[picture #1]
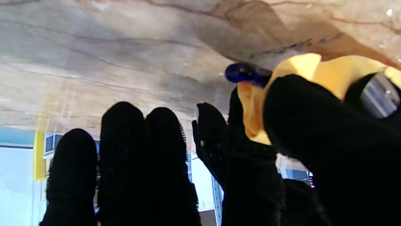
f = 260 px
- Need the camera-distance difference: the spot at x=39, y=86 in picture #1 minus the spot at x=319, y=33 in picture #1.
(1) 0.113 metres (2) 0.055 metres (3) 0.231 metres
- 2
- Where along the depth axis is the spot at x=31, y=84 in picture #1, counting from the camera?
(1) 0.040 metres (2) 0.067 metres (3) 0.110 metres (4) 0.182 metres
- 4
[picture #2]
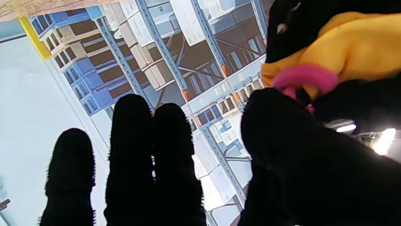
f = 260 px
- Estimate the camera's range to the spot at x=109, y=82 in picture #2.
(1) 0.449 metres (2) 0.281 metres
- 1
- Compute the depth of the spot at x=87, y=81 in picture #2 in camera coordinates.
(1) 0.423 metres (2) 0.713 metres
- 1
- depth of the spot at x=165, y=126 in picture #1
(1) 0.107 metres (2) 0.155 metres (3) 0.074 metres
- 1
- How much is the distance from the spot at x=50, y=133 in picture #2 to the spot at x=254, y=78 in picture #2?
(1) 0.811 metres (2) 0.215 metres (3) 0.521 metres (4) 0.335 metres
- 3
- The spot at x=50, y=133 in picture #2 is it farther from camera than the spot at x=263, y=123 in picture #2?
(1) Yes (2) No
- 1
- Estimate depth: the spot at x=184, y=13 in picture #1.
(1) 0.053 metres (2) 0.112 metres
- 2
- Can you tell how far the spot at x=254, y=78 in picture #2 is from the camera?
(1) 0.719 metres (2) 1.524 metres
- 1
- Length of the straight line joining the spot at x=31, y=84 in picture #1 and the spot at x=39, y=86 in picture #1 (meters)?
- 0.006 metres
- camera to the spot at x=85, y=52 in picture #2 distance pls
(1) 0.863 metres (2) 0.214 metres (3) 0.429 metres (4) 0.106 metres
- 3
